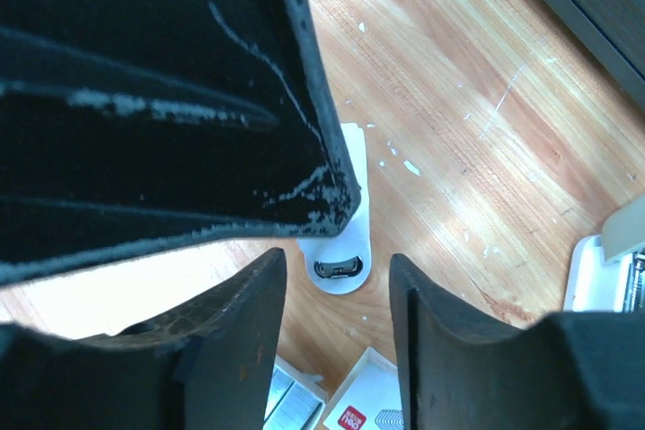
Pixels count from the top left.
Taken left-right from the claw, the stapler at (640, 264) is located 108 mm right.
